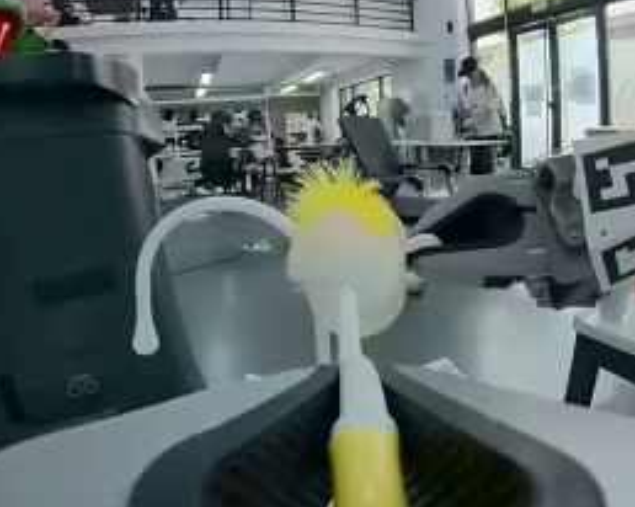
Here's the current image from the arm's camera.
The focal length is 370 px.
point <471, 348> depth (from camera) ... 1.53 metres.
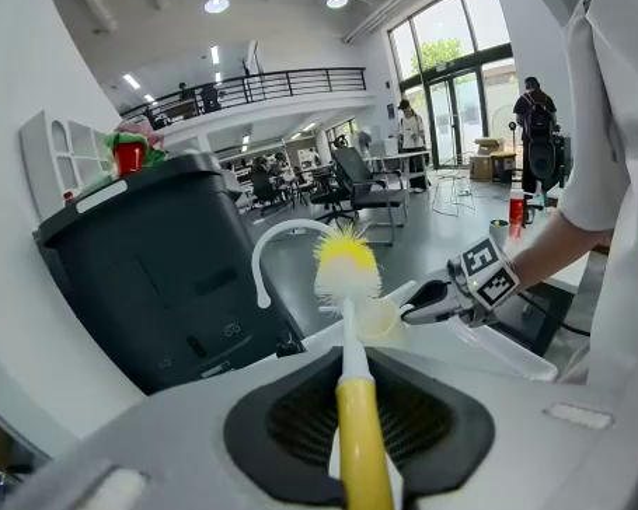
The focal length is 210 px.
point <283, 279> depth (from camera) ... 2.04 metres.
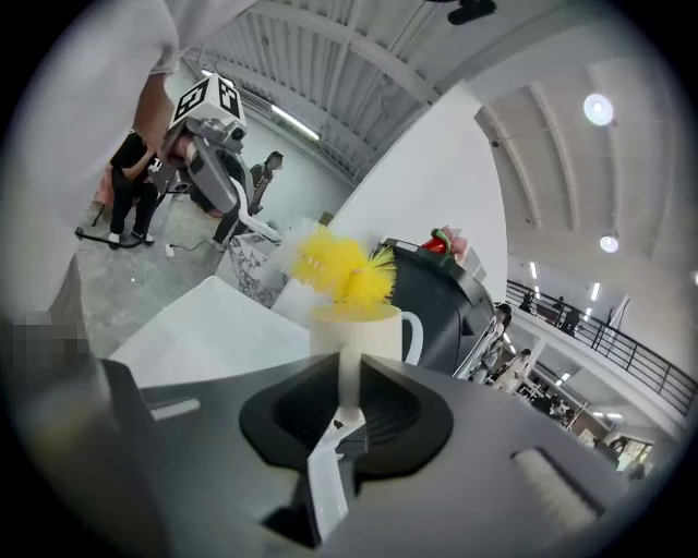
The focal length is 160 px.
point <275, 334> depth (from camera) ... 0.56 metres.
